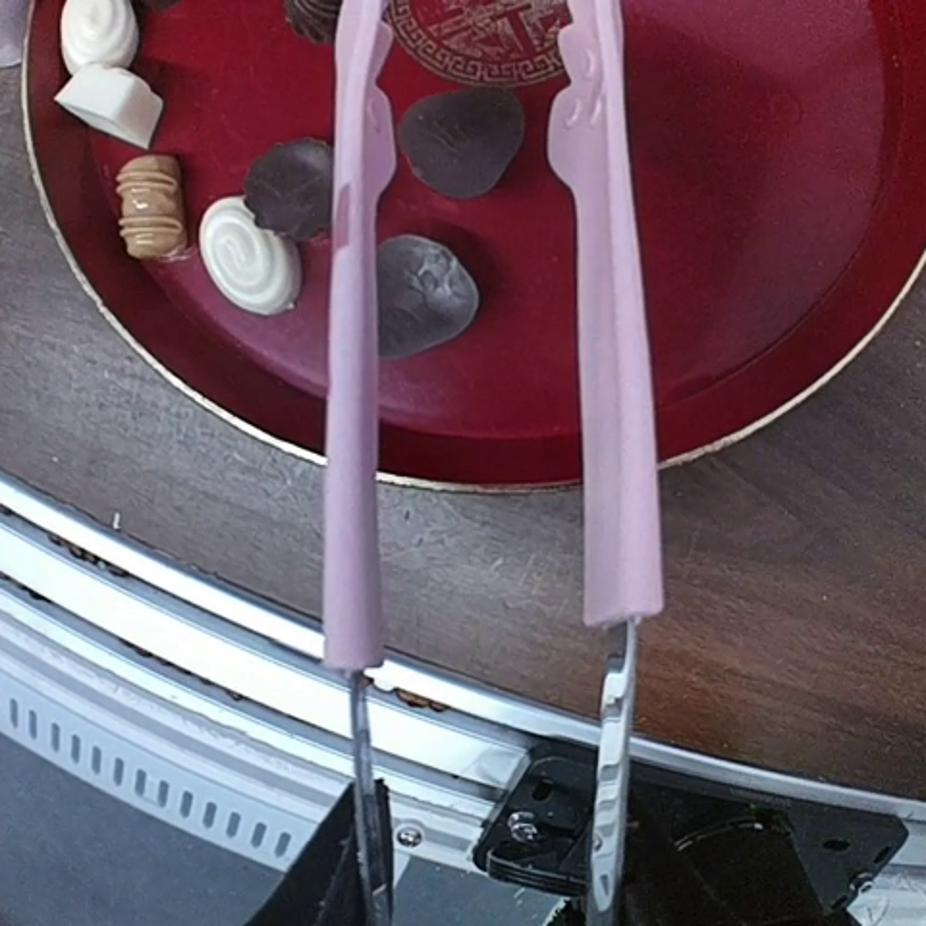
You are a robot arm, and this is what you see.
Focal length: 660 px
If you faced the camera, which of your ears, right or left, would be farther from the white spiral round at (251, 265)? Left
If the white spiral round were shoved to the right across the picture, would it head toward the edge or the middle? The middle
